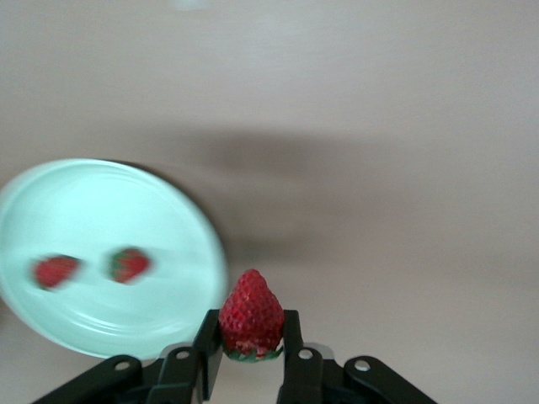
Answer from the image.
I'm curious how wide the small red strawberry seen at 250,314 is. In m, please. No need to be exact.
about 0.03 m

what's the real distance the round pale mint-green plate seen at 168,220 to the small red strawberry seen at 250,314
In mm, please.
about 171 mm

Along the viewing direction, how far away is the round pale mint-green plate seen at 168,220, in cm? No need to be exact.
about 29 cm

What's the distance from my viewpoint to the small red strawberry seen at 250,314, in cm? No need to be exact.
about 14 cm

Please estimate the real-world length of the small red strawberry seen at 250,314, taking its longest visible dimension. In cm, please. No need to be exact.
about 4 cm

